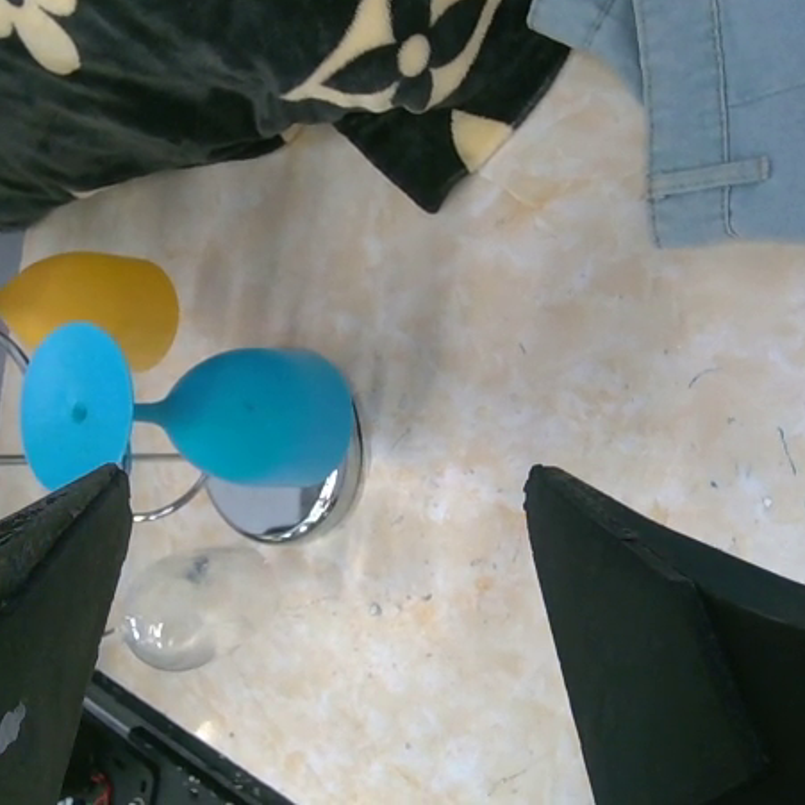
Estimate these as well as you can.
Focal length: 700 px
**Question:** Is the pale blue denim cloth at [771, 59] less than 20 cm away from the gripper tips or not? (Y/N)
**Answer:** N

